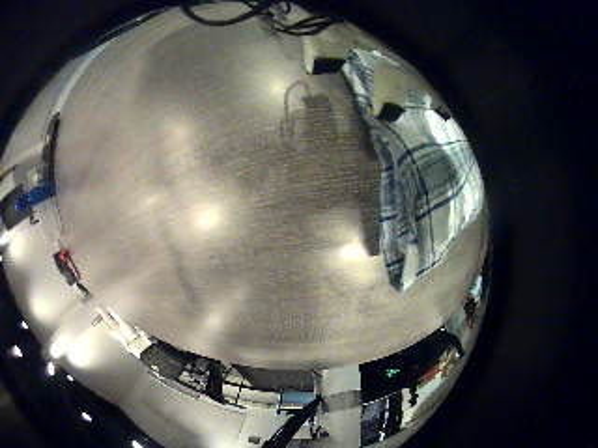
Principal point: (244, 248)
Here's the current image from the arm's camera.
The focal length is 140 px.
Is point (x=144, y=307) more remote from the camera than point (x=176, y=208)? Reply YES or NO.

YES

Is point (x=154, y=338) more remote from the camera than point (x=326, y=150)? Reply YES or NO.

YES

Is point (x=283, y=215) more remote from the camera than point (x=249, y=323)? Reply YES or NO.

NO

